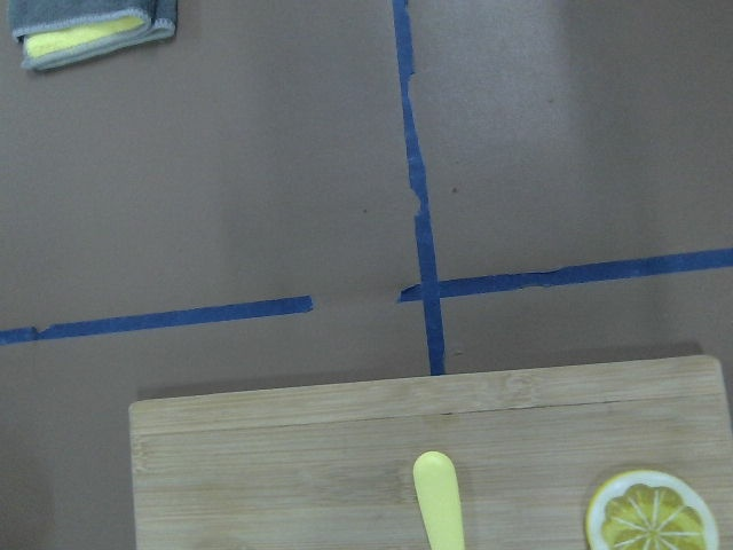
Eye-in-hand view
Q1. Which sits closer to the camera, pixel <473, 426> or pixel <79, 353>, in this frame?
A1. pixel <473, 426>

